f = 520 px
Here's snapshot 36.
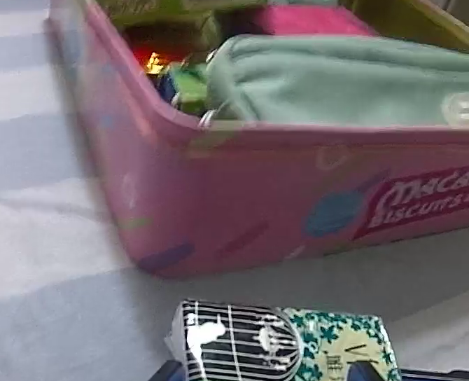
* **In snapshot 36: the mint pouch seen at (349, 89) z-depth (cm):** 25
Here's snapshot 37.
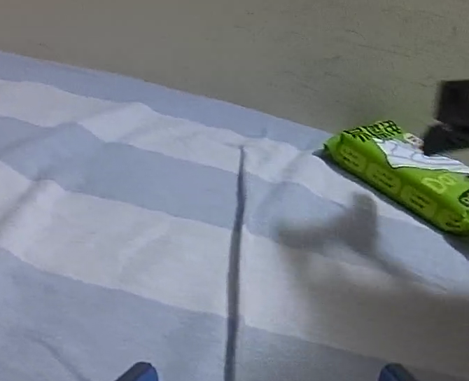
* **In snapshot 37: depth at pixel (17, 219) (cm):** 21
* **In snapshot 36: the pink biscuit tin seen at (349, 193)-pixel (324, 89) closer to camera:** pink biscuit tin seen at (349, 193)
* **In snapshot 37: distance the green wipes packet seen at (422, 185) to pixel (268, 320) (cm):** 15
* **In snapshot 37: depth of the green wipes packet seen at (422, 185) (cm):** 30
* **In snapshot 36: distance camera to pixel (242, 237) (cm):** 20
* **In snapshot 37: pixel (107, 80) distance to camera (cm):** 38
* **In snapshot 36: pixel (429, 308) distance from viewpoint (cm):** 23
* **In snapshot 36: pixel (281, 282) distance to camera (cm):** 22
